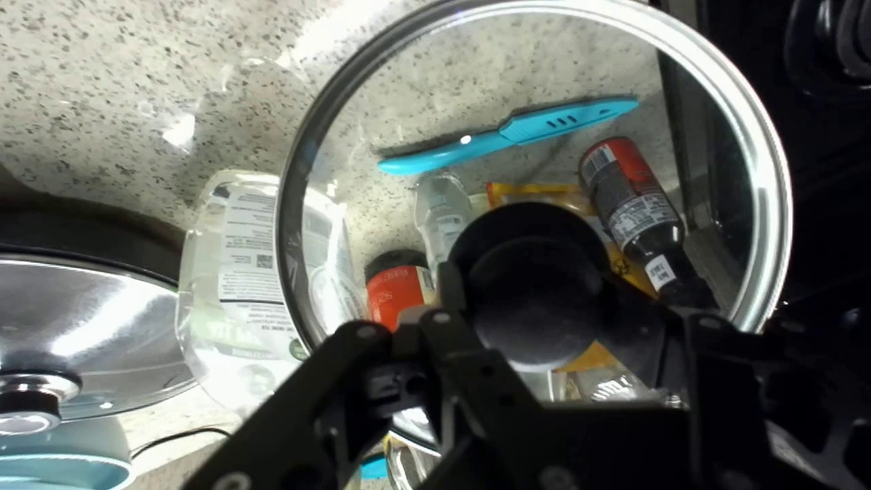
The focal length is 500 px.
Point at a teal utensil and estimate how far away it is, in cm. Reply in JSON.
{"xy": [536, 126], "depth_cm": 36.9}
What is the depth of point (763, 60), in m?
0.304
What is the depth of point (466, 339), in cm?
11.5
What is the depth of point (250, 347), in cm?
29.4
